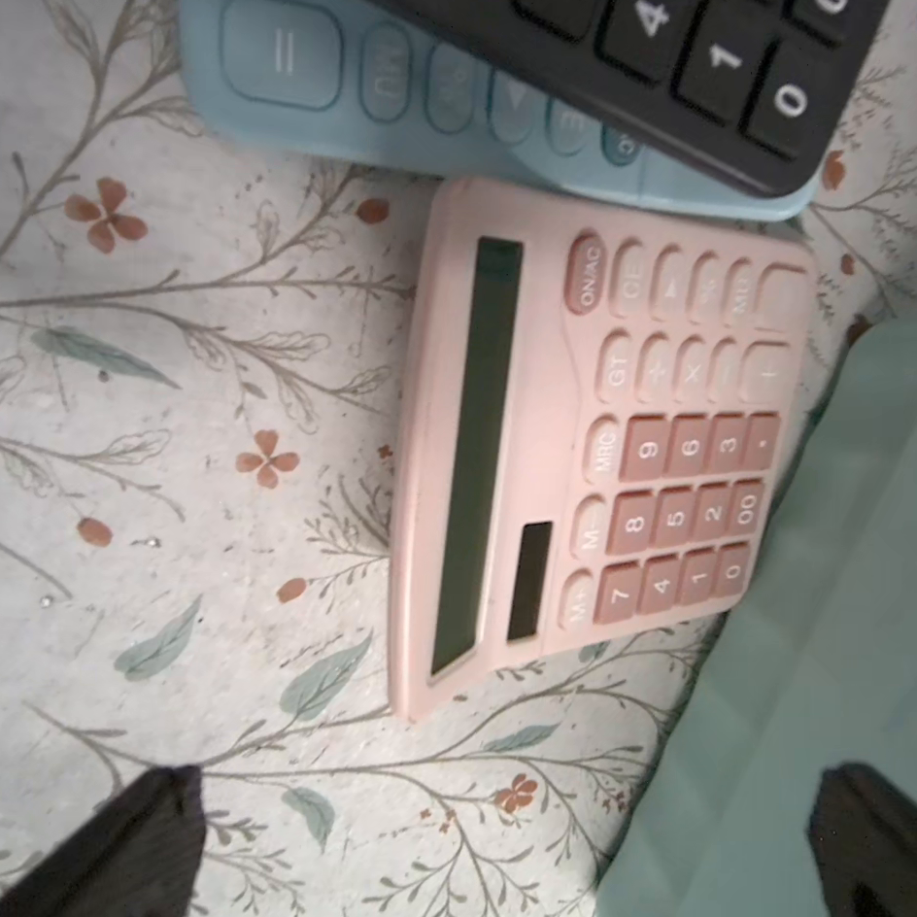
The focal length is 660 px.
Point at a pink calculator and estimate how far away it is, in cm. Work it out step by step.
Position in the image: (612, 334)
Edges: (556, 651), (630, 210)
Apparent size = sqrt((630 - 556)**2 + (651 - 210)**2) = 447 px
True size ~ 11.6 cm
Distance from the camera = focal length * true size / apparent size = 660 * 11.6 / 447 = 17.1 cm
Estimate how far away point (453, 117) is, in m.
0.144
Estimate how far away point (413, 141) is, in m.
0.145
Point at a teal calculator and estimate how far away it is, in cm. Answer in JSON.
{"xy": [308, 75], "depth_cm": 13.4}
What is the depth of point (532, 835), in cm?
24.1
